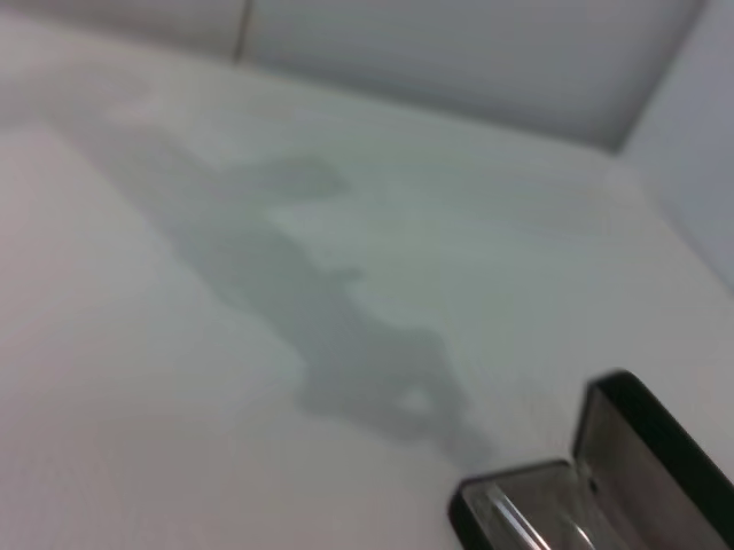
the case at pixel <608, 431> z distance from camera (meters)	0.269
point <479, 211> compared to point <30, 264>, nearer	point <30, 264>
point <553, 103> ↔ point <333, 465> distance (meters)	0.500
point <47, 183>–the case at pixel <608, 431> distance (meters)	0.325
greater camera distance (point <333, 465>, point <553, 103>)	point <553, 103>
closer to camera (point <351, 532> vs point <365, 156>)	point <351, 532>
